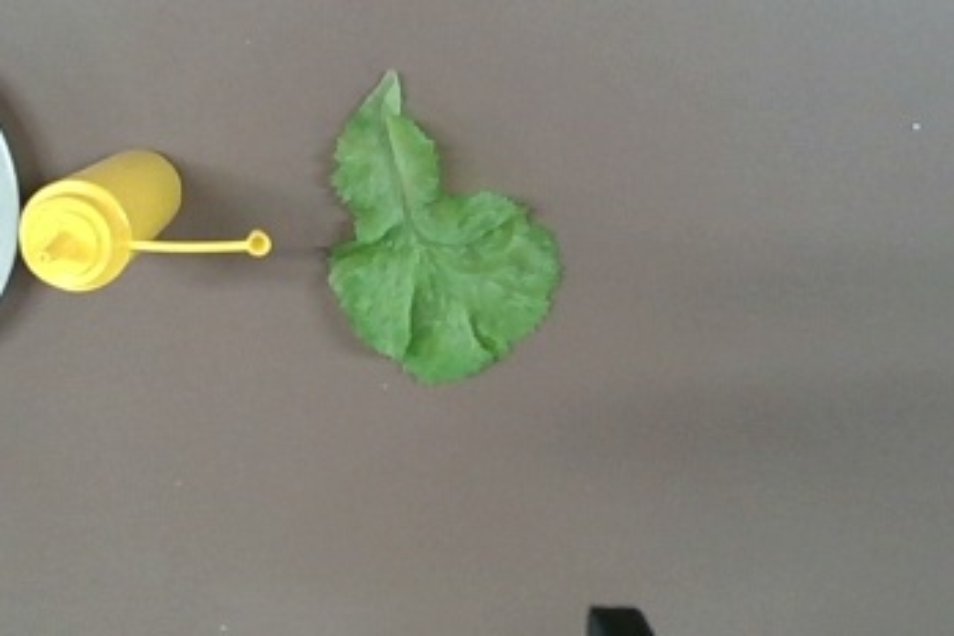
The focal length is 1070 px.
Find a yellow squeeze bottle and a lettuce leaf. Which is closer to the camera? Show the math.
Yellow squeeze bottle: pixel (102, 215), depth ≈ 43.6 cm
Lettuce leaf: pixel (442, 280), depth ≈ 58.0 cm
Comparison: 43.6 < 58.0
Closer to the camera: yellow squeeze bottle
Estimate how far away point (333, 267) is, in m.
0.58
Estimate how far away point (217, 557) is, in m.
0.63
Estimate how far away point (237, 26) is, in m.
0.56
